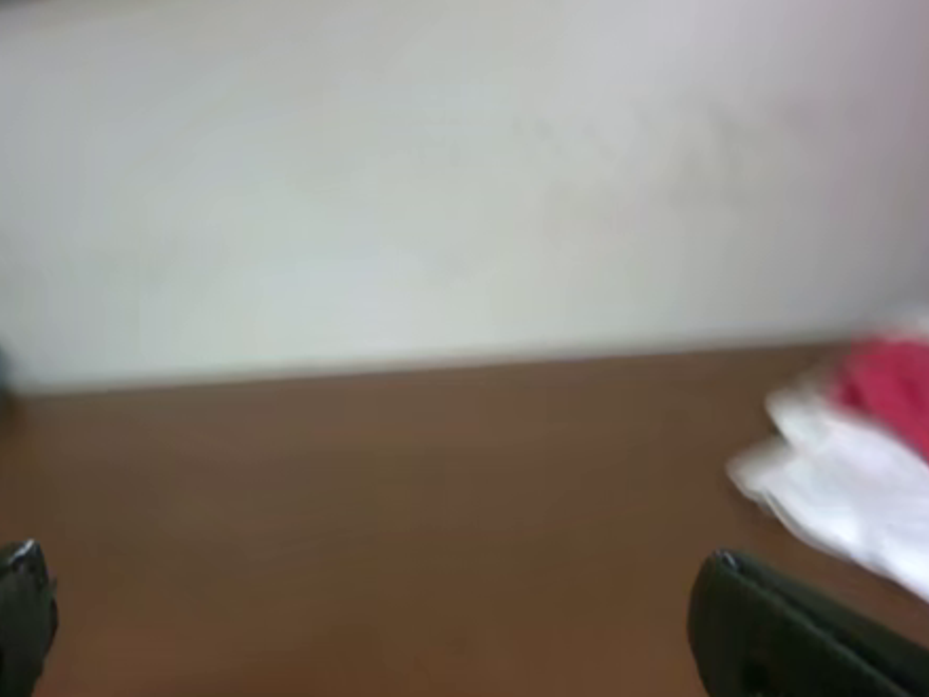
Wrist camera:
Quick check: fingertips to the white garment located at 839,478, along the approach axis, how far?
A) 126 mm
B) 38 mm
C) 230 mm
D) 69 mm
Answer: C) 230 mm
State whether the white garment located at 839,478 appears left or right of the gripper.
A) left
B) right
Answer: B) right
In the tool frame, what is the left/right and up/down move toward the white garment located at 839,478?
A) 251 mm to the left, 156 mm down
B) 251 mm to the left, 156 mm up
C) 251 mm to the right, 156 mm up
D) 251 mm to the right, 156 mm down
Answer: D) 251 mm to the right, 156 mm down
